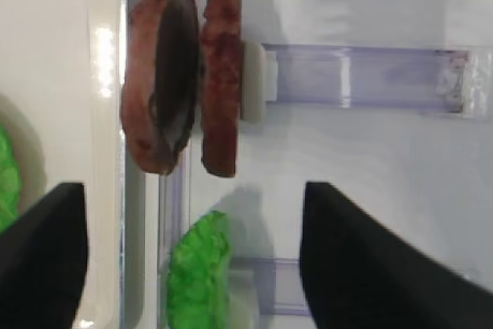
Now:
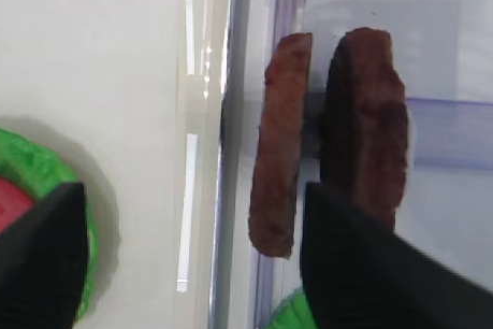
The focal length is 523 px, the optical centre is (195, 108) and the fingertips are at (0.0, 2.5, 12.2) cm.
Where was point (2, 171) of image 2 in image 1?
out of view
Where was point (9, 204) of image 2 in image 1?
out of view
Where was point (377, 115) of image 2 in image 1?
[214, 44]
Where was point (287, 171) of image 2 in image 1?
[145, 93]
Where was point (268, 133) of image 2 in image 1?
[131, 63]
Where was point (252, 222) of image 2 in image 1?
[127, 139]
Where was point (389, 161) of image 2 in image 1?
[224, 81]
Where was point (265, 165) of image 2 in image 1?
[129, 89]
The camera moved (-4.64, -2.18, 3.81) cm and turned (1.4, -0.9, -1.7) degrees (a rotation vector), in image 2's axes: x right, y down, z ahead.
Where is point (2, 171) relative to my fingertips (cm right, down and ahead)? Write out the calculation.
In image 1: out of view, so can't triangulate
Depth ≈ 25.6 cm
Right of the camera = (x − centre x) × depth / focal length = (2 − 195) × 25.6 / 523 = -9.4 cm
Down from the camera = (y − centre y) × depth / focal length = (171 − 108) × 25.6 / 523 = 3.1 cm
Offset = (right, down, depth) − fingertips = (-9.4, 3.1, 25.6) − (0.0, 2.5, 12.2) = (-9.4, 0.6, 13.4) cm
Between the fingers? no
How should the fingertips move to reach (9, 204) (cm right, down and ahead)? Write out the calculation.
In image 1: out of view, so can't triangulate
Depth ≈ 24.7 cm
Right of the camera = (x − centre x) × depth / focal length = (9 − 195) × 24.7 / 523 = -8.8 cm
Down from the camera = (y − centre y) × depth / focal length = (204 − 108) × 24.7 / 523 = 4.5 cm
Offset = (right, down, depth) − fingertips = (-8.8, 4.5, 24.7) − (0.0, 2.5, 12.2) = (-8.8, 2.0, 12.5) cm
Between the fingers? no
